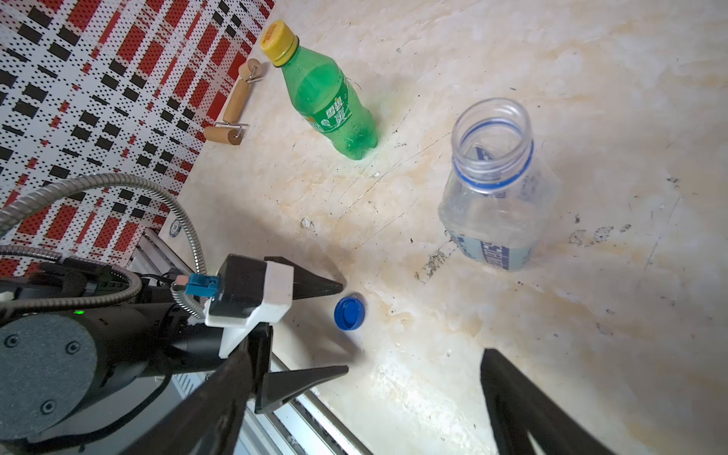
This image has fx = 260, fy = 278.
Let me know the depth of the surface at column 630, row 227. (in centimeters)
Around 19cm.
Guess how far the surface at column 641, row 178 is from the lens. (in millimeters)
About 200mm from the camera.
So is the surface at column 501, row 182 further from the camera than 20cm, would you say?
No.
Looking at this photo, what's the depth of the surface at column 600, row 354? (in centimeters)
18cm or so.
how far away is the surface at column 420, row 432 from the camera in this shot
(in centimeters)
Approximately 22cm.
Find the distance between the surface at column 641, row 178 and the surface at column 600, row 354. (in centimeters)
It comes to 13cm.
